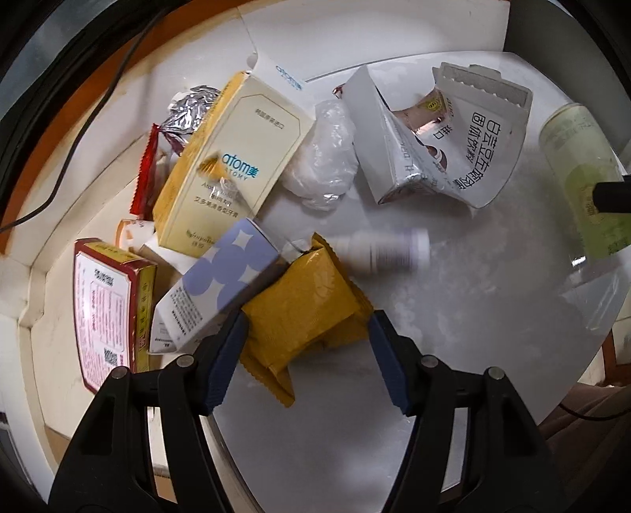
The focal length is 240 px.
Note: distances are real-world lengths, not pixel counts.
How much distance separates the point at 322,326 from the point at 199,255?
8.5 centimetres

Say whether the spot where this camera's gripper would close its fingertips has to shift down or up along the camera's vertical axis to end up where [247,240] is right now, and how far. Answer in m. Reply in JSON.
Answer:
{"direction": "up", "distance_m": 0.041}

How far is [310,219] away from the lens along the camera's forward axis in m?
0.16

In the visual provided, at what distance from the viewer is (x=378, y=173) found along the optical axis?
0.386 ft

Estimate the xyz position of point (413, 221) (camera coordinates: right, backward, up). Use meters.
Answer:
(0.068, -0.149, 0.019)

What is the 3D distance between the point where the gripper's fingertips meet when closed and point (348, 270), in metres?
0.04

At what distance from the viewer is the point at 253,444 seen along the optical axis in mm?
118

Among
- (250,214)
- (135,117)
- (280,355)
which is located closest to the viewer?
(280,355)

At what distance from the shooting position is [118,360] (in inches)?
4.14

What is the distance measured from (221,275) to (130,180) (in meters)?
0.23

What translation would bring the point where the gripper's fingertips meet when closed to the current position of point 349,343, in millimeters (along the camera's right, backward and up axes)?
(23, -1, -18)

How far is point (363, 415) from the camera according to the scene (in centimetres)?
11.5

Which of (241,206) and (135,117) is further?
(135,117)

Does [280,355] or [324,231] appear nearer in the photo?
[280,355]

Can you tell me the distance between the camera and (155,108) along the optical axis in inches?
7.25

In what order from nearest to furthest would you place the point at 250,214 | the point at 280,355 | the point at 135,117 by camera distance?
the point at 280,355 → the point at 250,214 → the point at 135,117

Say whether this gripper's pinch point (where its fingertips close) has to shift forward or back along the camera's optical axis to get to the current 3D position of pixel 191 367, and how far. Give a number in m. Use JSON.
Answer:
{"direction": "back", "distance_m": 0.061}

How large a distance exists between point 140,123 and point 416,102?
28.5 centimetres

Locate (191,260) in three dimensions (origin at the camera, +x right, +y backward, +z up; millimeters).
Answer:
(-73, -139, -5)

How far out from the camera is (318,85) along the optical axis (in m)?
0.22

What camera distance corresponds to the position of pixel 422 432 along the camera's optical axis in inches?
1.74

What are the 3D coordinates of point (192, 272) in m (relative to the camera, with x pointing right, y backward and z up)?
(-0.067, -0.129, -0.012)

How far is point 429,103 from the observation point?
0.17 m

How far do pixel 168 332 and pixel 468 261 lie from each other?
0.19 metres

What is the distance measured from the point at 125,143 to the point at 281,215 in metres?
0.21

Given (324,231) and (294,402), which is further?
(324,231)

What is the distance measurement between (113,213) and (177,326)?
0.21 metres
